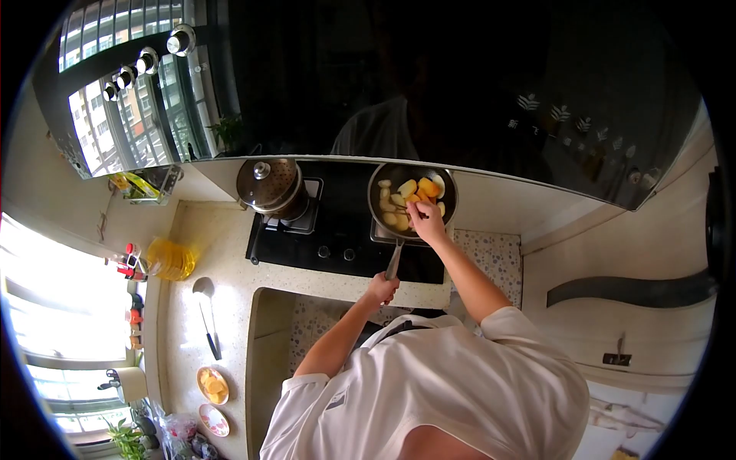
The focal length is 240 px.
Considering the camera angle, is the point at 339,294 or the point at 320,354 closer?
the point at 320,354

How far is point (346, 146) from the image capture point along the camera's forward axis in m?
0.413

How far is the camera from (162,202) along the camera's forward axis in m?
0.577

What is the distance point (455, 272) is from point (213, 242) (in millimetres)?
979

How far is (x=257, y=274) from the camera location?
0.848 metres

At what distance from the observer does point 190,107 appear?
1042 mm

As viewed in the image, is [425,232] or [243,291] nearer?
[425,232]

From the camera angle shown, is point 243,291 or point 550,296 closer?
point 243,291

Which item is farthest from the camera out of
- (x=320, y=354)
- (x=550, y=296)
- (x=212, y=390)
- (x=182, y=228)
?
(x=550, y=296)

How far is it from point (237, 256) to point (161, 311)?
1.842ft

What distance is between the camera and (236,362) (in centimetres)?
73.9

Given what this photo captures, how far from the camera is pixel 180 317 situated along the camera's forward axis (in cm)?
81.8

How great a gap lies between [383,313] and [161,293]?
1354 millimetres

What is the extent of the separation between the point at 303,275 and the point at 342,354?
0.410m

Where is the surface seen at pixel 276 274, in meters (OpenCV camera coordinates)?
(-0.319, 0.186, 0.839)

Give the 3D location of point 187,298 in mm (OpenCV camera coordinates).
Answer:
(-788, 335, 825)

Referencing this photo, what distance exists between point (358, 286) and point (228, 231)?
0.623 meters

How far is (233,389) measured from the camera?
69.6 cm

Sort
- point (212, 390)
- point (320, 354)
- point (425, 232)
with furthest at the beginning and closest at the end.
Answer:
point (212, 390) > point (425, 232) > point (320, 354)

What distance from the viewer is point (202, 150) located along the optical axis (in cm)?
118.5

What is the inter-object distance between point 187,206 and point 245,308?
62.4 centimetres

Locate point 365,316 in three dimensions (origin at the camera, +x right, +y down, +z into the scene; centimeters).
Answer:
(1.1, 23.3, 57.1)

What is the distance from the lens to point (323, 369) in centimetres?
41.3
